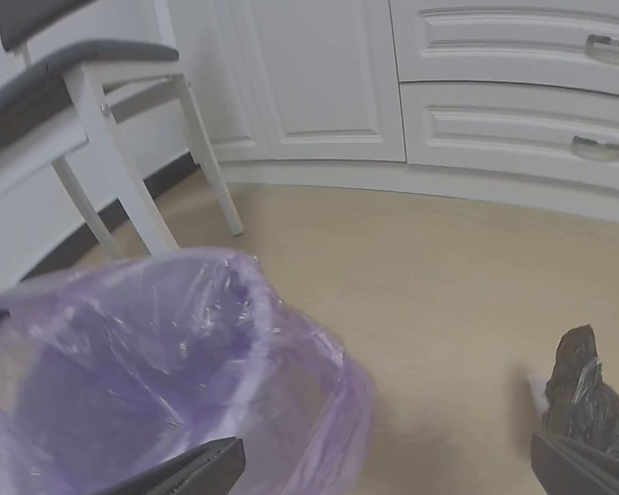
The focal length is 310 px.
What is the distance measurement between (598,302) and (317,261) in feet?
1.663

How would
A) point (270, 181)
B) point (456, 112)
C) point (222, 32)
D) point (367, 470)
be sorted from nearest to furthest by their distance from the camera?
point (367, 470) < point (456, 112) < point (222, 32) < point (270, 181)

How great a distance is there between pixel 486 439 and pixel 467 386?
0.072m

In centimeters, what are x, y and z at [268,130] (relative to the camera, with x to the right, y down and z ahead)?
(-12.0, -32.3, 86.6)

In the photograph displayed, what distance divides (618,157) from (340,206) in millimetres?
617

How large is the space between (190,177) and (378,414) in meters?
1.260

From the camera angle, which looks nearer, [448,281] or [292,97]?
[448,281]

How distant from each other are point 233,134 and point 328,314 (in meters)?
0.702

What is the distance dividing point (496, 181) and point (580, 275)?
28.2 cm

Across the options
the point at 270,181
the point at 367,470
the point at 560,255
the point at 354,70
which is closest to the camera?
the point at 367,470

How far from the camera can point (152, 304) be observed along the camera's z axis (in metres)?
0.276

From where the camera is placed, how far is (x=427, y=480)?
0.252 metres

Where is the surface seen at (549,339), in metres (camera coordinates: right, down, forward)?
(0.320, 0.120, 0.326)

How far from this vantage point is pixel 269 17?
0.656m

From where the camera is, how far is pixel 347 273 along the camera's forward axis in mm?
562

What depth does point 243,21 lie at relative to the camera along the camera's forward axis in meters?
0.695

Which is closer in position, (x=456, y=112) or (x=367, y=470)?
(x=367, y=470)

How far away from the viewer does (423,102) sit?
22.90 inches

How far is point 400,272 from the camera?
52.5 cm

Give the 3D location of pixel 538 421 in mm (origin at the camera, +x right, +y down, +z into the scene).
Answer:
(251, 195, 252)

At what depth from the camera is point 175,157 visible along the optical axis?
1.299 m

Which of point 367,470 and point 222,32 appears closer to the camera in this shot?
point 367,470

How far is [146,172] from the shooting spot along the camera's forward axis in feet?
3.999
